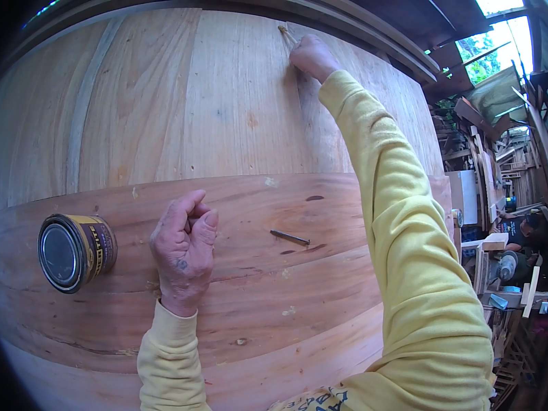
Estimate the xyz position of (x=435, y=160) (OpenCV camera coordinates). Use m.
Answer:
(0.573, -0.166, 0.578)

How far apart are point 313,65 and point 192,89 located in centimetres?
20.7

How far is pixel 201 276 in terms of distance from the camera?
21.7 centimetres

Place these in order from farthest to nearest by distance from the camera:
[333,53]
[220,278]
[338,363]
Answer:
1. [333,53]
2. [338,363]
3. [220,278]

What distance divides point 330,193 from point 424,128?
538 millimetres

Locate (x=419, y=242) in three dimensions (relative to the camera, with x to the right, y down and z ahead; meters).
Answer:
(0.140, 0.037, 0.167)

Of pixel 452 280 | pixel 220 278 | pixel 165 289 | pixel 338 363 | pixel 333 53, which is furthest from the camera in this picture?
pixel 333 53

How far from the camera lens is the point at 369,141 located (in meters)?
0.25

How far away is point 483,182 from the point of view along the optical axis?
4.181 ft

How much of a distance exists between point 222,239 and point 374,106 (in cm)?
29.3

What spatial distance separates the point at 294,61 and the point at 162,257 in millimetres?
382

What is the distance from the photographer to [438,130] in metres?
1.73

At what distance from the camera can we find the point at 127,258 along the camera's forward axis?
245 millimetres

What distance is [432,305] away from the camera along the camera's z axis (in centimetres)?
12.7

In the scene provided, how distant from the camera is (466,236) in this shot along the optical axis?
175.2cm

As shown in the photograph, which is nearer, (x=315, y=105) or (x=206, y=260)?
(x=206, y=260)

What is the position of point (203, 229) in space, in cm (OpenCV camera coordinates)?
(-8.0, 2.7, 22.9)

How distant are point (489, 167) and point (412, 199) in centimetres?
231.5

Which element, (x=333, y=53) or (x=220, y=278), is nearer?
(x=220, y=278)

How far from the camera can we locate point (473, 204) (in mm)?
1496

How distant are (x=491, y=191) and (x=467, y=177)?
33.9 centimetres

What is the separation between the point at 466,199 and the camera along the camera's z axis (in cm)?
156.3

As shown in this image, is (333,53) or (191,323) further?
(333,53)
